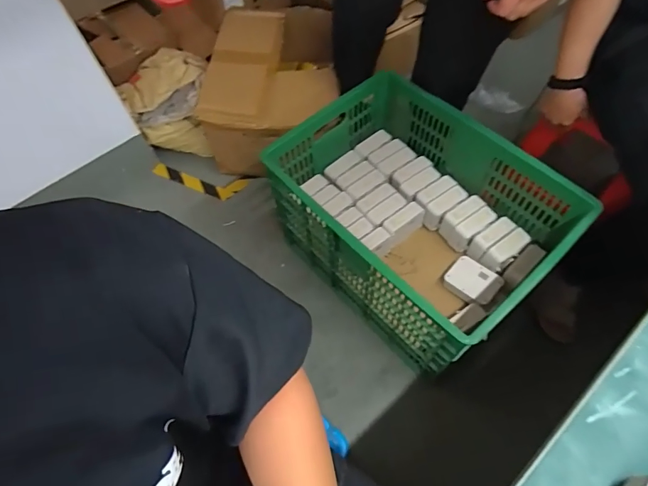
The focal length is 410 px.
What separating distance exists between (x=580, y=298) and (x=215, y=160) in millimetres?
1243

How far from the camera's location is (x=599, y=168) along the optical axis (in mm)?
1361

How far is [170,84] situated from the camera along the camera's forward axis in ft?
4.766

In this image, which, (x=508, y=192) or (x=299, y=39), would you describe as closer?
(x=508, y=192)

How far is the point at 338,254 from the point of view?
1062 millimetres

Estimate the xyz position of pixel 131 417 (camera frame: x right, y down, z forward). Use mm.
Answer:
(-87, 79, 187)

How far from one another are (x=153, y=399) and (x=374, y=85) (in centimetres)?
112.6

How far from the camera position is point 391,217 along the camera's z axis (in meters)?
1.137

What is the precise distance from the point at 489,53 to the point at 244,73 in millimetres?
735

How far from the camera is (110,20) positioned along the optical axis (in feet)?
5.485

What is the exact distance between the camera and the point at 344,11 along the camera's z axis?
1155 millimetres

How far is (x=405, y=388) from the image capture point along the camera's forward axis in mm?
1088

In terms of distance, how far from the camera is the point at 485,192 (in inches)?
44.60

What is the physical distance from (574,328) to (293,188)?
0.839 metres

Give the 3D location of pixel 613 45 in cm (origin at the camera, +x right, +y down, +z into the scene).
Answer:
(58.9, -40.1, 83.7)

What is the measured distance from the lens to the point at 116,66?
1.526 meters

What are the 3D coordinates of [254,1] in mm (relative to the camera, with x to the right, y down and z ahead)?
(-258, -901, 1538)

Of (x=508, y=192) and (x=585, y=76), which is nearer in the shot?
(x=585, y=76)

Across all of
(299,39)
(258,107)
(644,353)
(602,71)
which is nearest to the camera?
(644,353)

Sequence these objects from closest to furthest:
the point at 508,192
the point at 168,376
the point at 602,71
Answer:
1. the point at 168,376
2. the point at 602,71
3. the point at 508,192

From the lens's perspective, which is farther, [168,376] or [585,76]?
[585,76]

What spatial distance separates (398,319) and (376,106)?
630 millimetres

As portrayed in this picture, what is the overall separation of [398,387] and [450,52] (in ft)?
2.961
